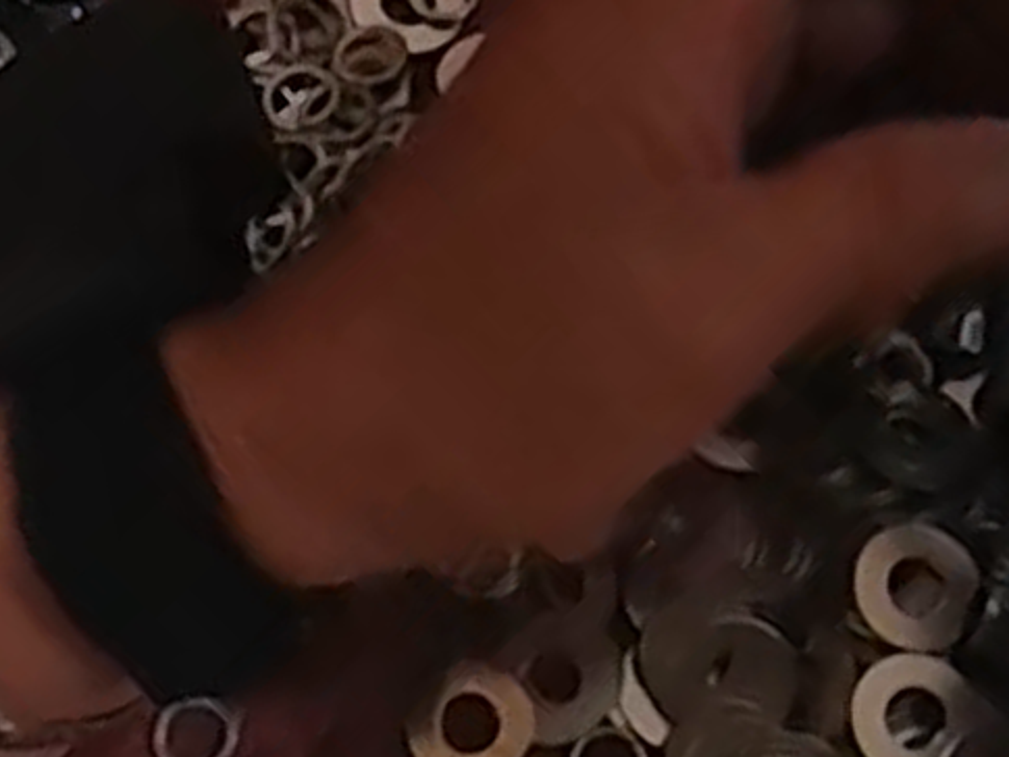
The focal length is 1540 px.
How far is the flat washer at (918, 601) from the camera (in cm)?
25.6
